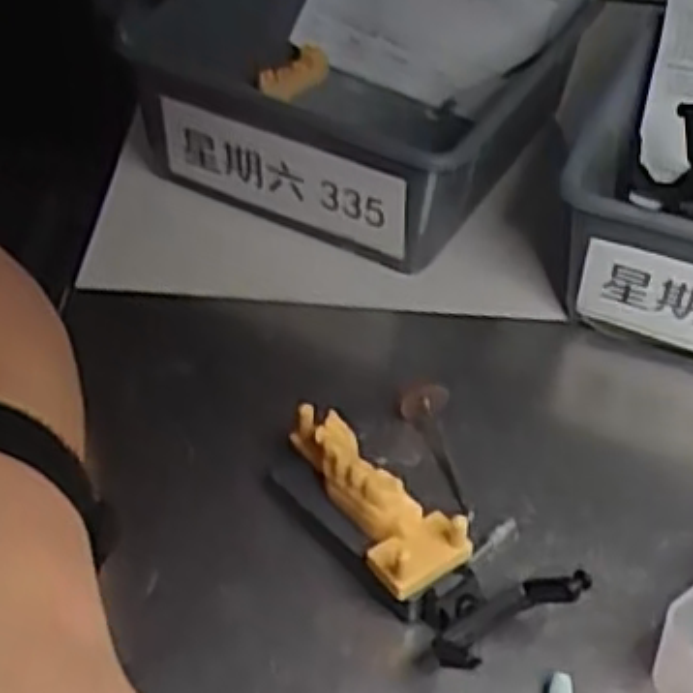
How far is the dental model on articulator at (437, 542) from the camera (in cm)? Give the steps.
Opposite edges: (301, 402), (498, 624)
Real size ≈ 8.7 cm
Size in the image = √((498 - 301)² + (624 - 402)²) = 297 px
Focal length ≈ 1150 px
Distance = focal length × real size / size in the image = 1150 × 8.7 / 297 = 33.7 cm
